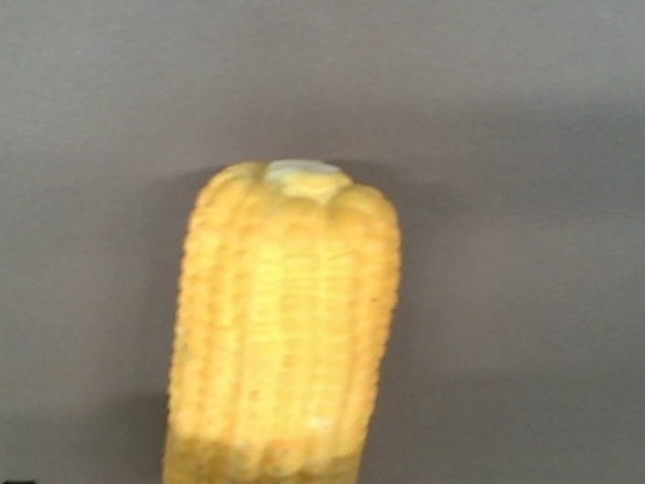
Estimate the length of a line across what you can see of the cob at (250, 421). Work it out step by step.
Physical span: about 4.8 cm
Opposite edges: (167, 413), (367, 433)
Span in pixels = sqrt((367 - 167)^2 + (433 - 413)^2) = 201 px
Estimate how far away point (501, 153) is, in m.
0.187
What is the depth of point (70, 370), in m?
0.200
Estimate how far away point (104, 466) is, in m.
0.208
